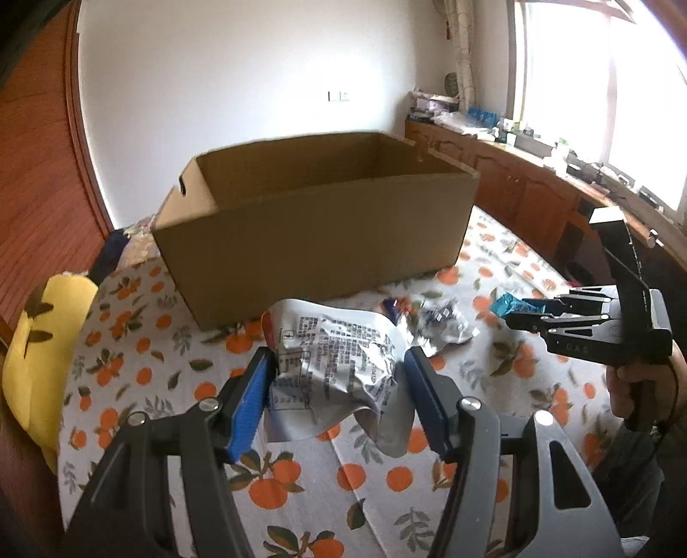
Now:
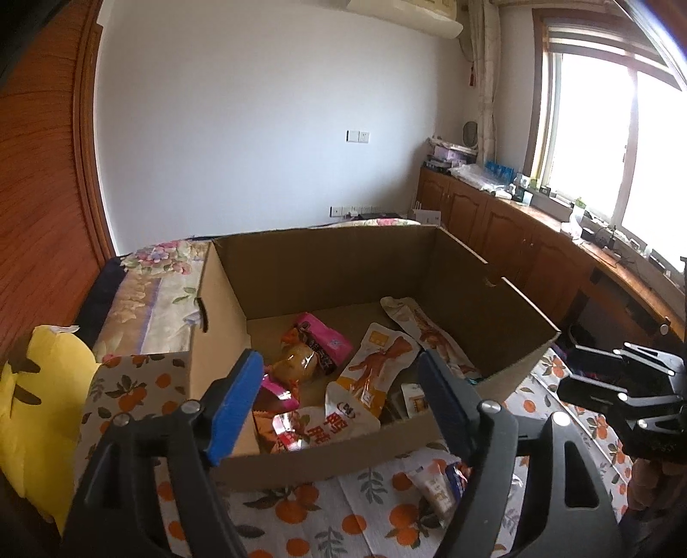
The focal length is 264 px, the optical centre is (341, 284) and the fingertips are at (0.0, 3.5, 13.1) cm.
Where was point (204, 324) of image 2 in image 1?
[182, 191]
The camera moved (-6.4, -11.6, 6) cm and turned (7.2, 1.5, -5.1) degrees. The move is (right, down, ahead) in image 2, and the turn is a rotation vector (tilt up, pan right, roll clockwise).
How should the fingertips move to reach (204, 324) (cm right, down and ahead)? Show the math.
Same point in image 1: (182, 191)
Lens distortion: too large to triangulate
Estimated depth ≈ 18.4 cm
Right of the camera ≈ -10.7 cm
Down from the camera ≈ 3.1 cm
From the fingertips = (right, down, depth) - fingertips = (-10.7, 3.1, 18.4) - (0.0, 3.5, 13.1) = (-10.7, -0.4, 5.3) cm
Would closing now pinch that exact spot? no
